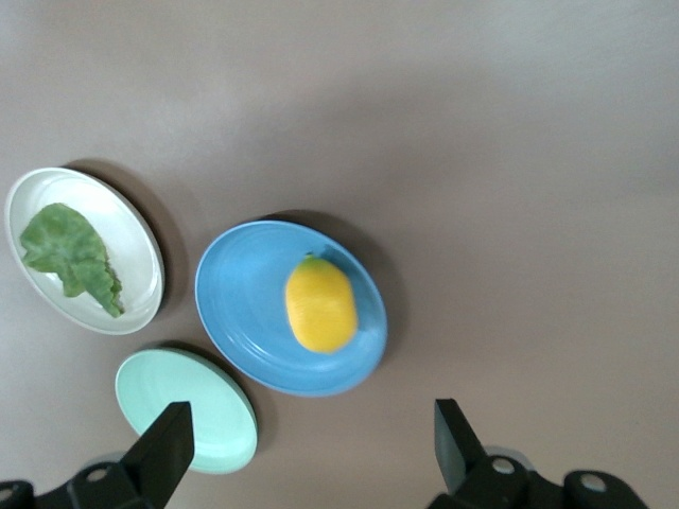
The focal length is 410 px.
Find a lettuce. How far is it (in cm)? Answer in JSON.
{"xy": [68, 255], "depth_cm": 45.6}
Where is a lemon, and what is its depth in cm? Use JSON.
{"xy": [319, 303], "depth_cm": 33.5}
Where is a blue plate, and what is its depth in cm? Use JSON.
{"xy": [243, 308], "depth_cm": 43.3}
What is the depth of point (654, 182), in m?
0.292
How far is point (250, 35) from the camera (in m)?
0.326
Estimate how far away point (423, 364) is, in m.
0.411
